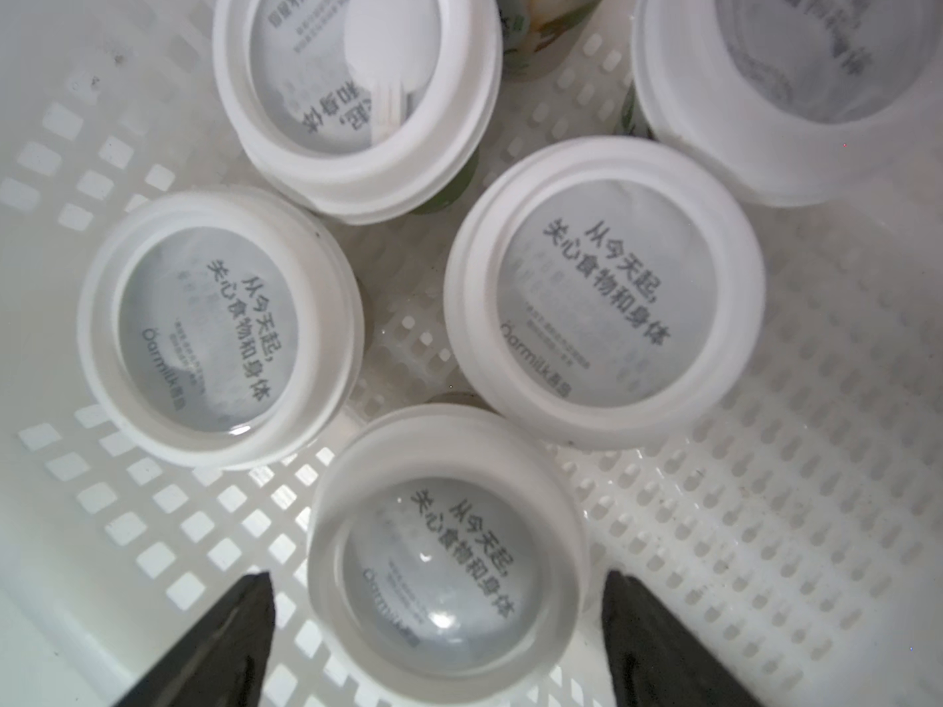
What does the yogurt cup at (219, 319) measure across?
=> It's about 7.1 cm across.
